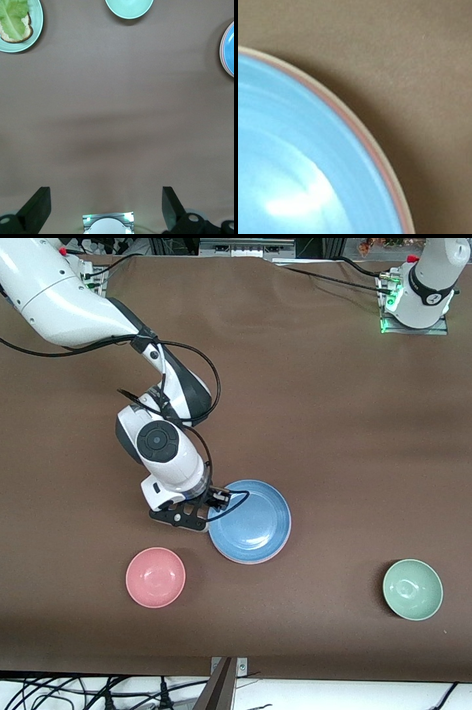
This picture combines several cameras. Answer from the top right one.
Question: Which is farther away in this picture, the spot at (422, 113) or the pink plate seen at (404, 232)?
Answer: The spot at (422, 113) is the farther one.

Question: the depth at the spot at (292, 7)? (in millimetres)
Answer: 227 millimetres, roughly.

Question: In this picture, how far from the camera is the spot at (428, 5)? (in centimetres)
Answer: I'd estimate 20.4 centimetres.

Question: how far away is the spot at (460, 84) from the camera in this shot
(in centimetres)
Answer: Maybe 20.1 centimetres.

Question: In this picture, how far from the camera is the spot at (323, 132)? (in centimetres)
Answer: Depth: 19.5 centimetres.

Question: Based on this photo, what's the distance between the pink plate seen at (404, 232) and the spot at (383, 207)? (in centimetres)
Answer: ~1.3 centimetres

